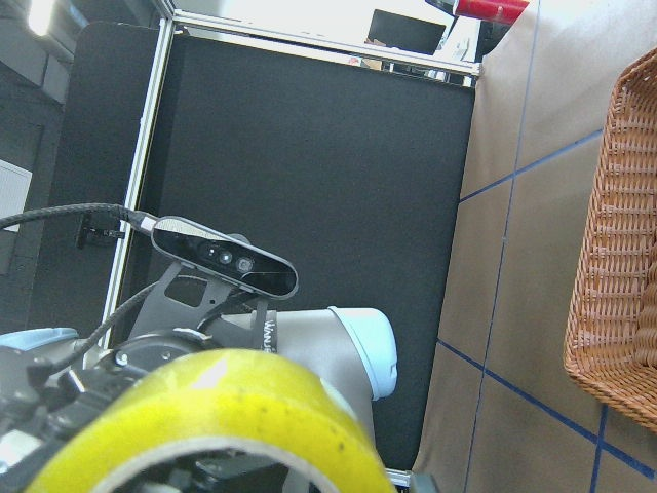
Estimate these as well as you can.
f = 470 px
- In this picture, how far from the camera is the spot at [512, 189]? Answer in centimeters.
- 96.7 cm.
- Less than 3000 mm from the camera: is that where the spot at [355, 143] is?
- Yes.
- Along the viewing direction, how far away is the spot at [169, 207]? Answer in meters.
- 1.381 m.
